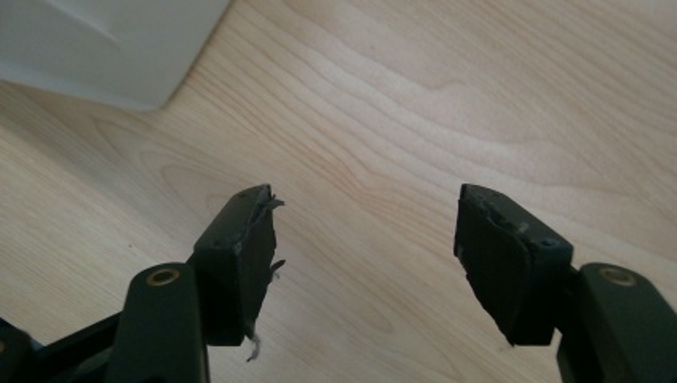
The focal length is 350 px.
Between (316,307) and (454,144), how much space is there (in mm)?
117

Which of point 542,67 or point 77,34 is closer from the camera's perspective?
point 77,34

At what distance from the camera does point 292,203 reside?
0.19 metres

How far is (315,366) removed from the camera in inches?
7.77

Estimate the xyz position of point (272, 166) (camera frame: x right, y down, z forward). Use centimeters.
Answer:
(-3.5, -1.4, 19.0)

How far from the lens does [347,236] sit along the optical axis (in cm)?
19.1

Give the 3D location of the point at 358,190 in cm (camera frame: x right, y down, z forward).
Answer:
(1.2, -0.1, 19.0)

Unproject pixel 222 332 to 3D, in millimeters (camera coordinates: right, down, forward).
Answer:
(-25, 31, 75)

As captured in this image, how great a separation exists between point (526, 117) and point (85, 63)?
20.0 centimetres

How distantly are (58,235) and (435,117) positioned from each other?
0.22 m

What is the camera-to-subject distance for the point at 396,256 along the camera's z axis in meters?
0.19

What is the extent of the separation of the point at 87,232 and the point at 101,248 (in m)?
0.01

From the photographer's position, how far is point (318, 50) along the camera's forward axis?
185 millimetres

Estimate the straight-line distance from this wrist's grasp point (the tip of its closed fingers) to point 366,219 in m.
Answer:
0.08

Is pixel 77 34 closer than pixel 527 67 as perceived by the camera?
Yes

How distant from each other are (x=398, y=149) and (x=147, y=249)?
15.1 centimetres

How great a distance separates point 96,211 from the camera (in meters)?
0.20

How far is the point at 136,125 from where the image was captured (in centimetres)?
19.1

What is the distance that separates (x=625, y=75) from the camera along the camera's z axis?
0.18 metres

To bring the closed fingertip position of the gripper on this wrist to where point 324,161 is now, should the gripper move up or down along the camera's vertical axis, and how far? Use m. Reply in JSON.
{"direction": "up", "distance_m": 0.025}

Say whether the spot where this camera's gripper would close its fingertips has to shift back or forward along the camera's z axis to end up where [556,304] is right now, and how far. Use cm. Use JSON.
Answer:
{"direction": "back", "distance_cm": 4.0}

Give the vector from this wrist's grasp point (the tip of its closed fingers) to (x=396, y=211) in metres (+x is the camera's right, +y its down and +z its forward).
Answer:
(0.024, 0.002, 0.077)

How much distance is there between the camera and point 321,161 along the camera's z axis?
18.9cm

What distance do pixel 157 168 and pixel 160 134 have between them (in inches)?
0.73
